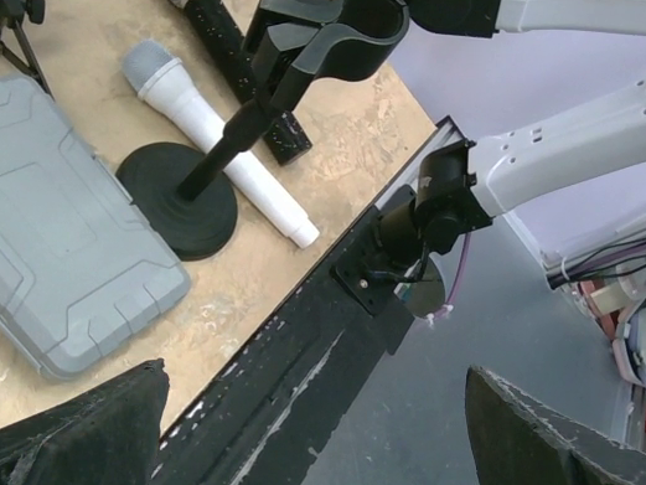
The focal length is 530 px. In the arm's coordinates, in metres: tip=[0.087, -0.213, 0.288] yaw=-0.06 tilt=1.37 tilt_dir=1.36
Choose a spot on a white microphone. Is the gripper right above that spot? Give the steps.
White microphone: at (160, 80)
Where the gripper would land: (77, 477)
Offset right in the picture: about -0.012 m (measured parallel to the ground, though from here the point appears right of the landing spot)
Offset up in the picture: about 0.316 m
Picture right, in the arm's axes = (cos(yaw), sin(yaw)) = (cos(-0.06), sin(-0.06)) = (0.998, -0.060)
Picture up, in the arm's axes = (-sin(yaw), cos(yaw)) = (0.060, 0.998)
Move = offset right * picture right + offset up * picture up = -0.012 * (0.998, -0.060) + 0.316 * (0.060, 0.998) = (0.007, 0.316) m
New position = tip + move = (0.087, -0.213) + (0.007, 0.316) = (0.094, 0.103) m
Distance to move = sqrt(0.007^2 + 0.316^2) = 0.316 m
Lined up (within 0.02 m)? 0.316 >= 0.02, so no
